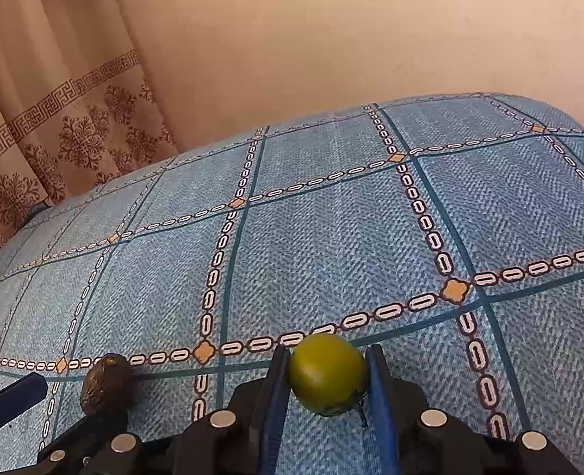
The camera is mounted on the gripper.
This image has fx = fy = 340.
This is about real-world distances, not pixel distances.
- the spot at (431, 172)–the spot at (490, 457) distance: 18.4 cm.
- the spot at (374, 186)–the spot at (199, 8) distance: 86.6 cm.
- the spot at (67, 346)–the spot at (103, 467) distance: 19.0 cm.
